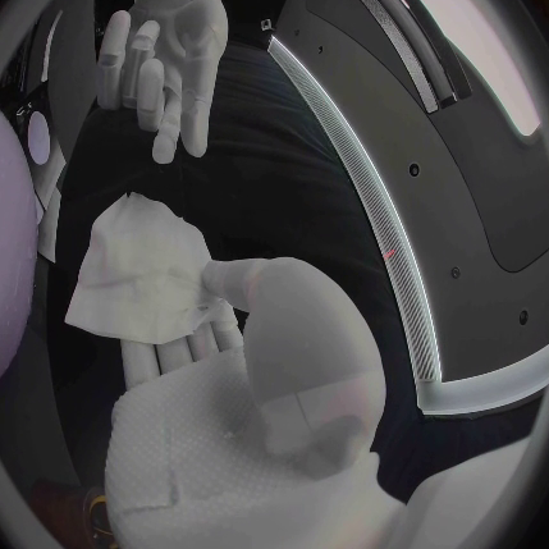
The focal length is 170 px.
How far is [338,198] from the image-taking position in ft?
3.34

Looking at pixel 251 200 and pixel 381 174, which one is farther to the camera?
pixel 381 174

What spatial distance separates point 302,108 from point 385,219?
1048mm

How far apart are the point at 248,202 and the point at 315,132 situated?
0.91 metres

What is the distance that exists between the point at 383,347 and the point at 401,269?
436mm

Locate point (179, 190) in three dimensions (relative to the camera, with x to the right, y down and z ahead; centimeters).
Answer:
(-39.0, -28.4, 61.4)

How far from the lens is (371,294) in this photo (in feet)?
2.99

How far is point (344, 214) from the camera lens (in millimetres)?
999

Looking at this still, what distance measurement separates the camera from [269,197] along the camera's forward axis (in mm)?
792

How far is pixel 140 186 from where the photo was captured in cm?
53.1

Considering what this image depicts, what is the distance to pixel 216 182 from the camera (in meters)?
0.70

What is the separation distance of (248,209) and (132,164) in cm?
56.7

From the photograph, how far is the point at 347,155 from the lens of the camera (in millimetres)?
1170

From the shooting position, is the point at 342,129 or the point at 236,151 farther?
the point at 342,129

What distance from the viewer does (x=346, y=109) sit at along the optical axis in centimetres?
122.9

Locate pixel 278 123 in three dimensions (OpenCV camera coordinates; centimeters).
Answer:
(4.5, -84.2, 102.8)

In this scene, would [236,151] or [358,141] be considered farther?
[358,141]
